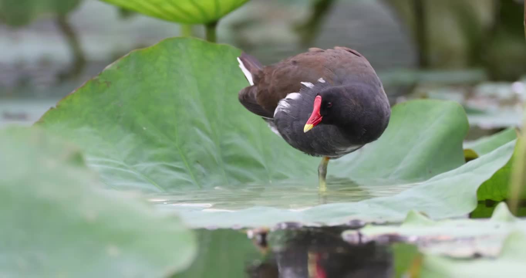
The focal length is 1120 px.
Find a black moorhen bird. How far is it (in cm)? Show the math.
Position in the image: (319, 101)
Opposite edges: (243, 72), (388, 120)
Apparent span = √((388 - 243)² + (120 - 72)²) = 153 px
Actual span ≈ 21.0 cm
Depth = focal length · actual span / apparent span = 1120 · 21.0 / 153 = 153.7 cm
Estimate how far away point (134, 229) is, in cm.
96.4
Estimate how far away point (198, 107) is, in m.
1.469
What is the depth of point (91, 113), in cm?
141.7
